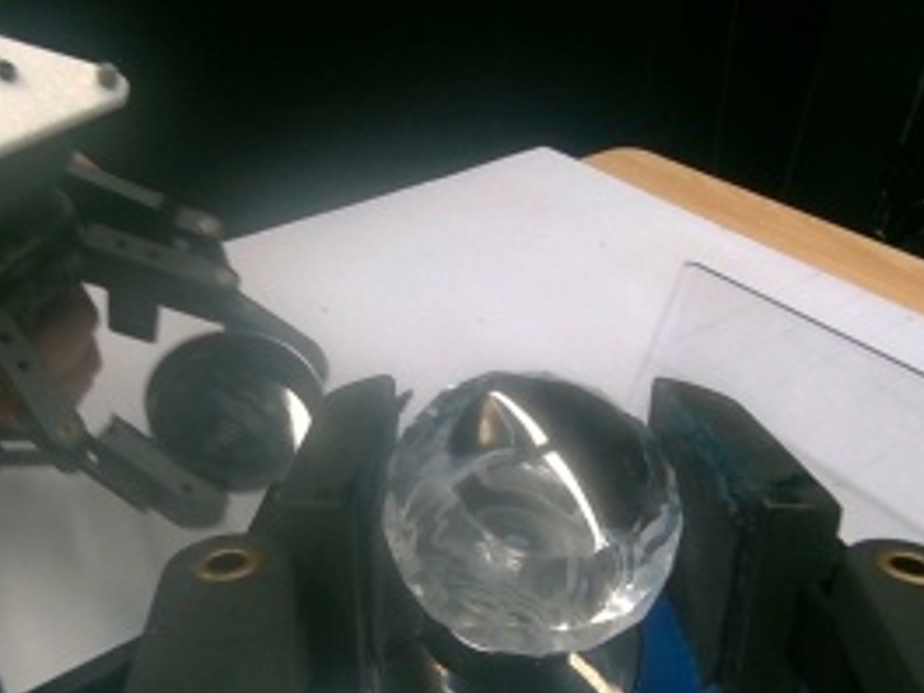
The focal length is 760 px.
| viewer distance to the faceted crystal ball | 0.09 m. |
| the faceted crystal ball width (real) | 0.03 m. |
